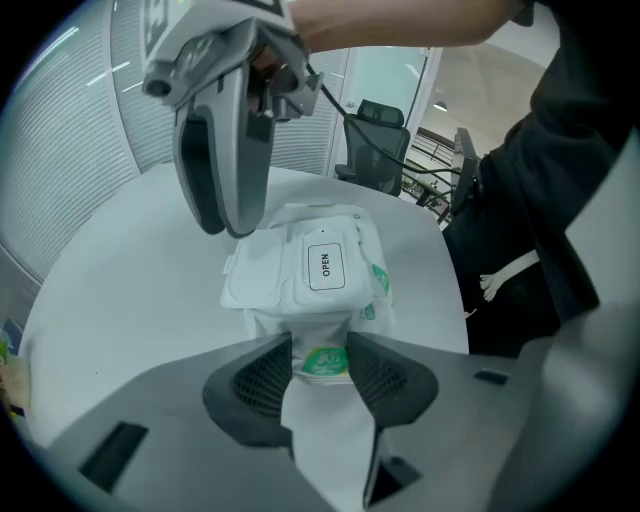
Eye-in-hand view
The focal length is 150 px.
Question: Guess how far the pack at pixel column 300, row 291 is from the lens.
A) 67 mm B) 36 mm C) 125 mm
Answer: C) 125 mm

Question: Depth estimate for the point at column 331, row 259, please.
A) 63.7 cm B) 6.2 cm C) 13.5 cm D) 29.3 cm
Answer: C) 13.5 cm

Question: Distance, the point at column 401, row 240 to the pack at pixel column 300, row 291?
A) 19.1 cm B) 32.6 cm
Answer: A) 19.1 cm

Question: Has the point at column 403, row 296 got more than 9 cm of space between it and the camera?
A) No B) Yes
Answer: B) Yes

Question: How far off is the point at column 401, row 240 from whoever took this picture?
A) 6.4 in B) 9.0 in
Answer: B) 9.0 in

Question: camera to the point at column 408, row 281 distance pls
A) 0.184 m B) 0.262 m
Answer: A) 0.184 m

